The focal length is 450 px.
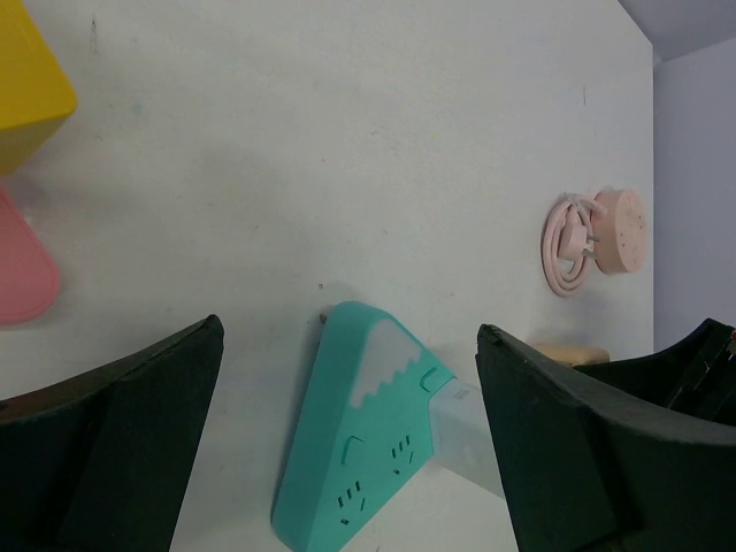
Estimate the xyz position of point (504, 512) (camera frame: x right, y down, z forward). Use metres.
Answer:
(0.121, 0.205, 0.392)

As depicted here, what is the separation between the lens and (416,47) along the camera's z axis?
328 millimetres

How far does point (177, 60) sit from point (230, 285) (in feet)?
0.37

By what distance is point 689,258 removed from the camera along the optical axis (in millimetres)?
699

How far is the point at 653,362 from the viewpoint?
327 mm

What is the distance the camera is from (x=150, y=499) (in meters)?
0.10

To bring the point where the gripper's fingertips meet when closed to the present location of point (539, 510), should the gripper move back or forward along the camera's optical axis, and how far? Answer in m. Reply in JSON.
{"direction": "back", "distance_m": 0.053}

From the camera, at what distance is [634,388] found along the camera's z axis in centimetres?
33.8

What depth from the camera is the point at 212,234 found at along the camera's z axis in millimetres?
225

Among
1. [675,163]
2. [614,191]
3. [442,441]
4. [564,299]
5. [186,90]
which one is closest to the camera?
[186,90]

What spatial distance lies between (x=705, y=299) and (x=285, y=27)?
727mm

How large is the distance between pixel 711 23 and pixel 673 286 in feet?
1.27

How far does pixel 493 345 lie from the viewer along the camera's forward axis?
0.431 feet

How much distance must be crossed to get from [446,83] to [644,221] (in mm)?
365

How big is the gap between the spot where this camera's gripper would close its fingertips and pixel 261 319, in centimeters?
10.6

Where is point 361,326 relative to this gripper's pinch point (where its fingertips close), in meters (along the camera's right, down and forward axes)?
(0.004, 0.006, 0.081)

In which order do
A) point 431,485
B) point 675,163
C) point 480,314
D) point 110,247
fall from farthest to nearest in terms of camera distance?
point 675,163 → point 480,314 → point 431,485 → point 110,247

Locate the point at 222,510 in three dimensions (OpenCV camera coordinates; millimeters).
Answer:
(-73, 117, 225)

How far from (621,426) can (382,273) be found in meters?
0.24

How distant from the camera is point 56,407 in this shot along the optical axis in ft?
0.25

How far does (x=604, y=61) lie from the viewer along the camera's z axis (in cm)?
55.9

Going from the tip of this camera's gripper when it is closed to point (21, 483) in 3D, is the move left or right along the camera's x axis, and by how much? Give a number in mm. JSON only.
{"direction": "left", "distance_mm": 43}

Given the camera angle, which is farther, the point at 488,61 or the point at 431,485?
the point at 488,61

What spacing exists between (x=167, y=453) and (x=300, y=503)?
0.466 feet

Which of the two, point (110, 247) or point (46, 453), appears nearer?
point (46, 453)

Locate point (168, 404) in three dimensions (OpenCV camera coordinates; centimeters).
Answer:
(-4.8, 3.0, 10.9)

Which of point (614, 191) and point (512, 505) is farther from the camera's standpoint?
point (614, 191)
